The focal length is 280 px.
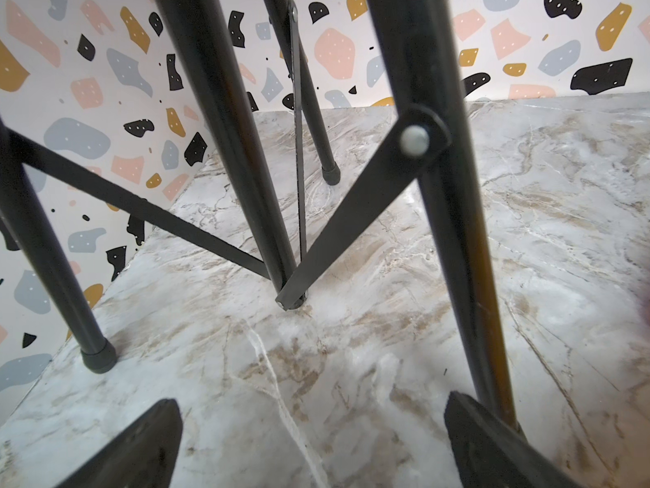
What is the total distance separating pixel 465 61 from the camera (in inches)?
14.51

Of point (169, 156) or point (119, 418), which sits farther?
point (169, 156)

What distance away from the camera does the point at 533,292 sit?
0.195 metres

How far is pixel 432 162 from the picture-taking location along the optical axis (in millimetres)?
65

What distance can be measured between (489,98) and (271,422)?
1.451ft

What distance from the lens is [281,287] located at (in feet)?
0.592

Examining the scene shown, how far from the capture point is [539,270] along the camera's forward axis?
0.670ft

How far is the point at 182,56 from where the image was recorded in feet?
0.299

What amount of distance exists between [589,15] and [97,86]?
0.533 metres

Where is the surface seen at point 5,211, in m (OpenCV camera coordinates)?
(-0.121, -0.012, 0.100)

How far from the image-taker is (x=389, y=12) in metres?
0.052

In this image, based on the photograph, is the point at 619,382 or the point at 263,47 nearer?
the point at 619,382

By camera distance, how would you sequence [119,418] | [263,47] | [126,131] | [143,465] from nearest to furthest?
[143,465] → [119,418] → [126,131] → [263,47]

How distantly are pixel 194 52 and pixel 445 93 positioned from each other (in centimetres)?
7.9

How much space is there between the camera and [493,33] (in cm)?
34.5

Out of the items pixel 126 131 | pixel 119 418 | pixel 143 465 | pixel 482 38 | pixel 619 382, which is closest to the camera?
pixel 143 465

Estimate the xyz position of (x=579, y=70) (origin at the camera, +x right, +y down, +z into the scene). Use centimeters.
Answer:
(30.9, -19.7, 35.6)

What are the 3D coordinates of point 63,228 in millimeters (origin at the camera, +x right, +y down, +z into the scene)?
(-251, -13, 255)

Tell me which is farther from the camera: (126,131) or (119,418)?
(126,131)

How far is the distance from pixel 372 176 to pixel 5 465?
0.282m

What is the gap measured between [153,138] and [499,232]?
39.7 centimetres

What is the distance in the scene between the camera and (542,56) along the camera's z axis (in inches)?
13.91

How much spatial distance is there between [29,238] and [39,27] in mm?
247
